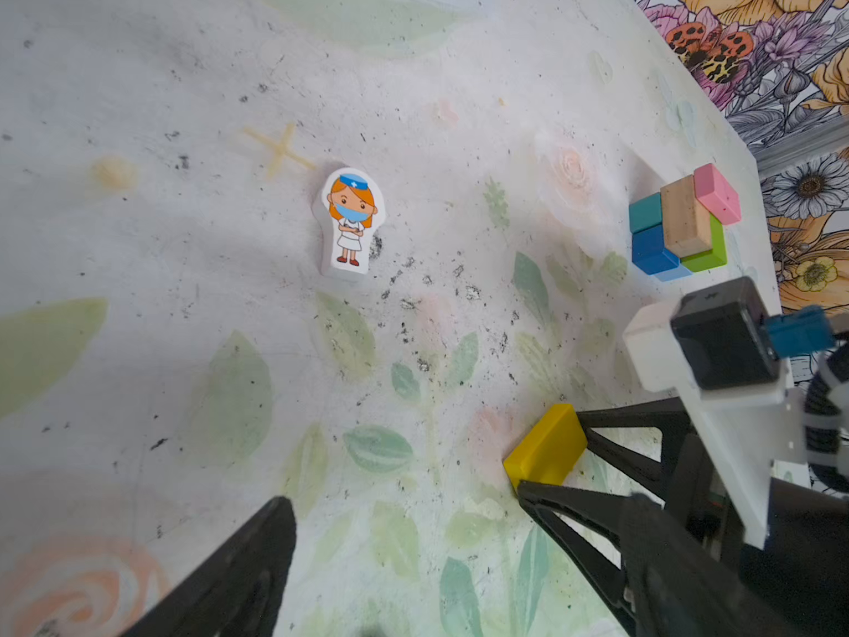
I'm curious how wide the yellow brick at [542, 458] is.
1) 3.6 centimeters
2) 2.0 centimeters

1) 3.6 centimeters

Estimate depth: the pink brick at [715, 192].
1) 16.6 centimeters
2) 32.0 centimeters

2) 32.0 centimeters

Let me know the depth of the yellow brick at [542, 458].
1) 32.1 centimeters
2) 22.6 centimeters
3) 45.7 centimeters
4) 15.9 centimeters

2) 22.6 centimeters

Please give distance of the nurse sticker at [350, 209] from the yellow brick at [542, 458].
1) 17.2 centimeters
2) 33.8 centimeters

1) 17.2 centimeters

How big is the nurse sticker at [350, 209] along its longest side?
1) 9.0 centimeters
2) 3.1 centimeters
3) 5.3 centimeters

3) 5.3 centimeters

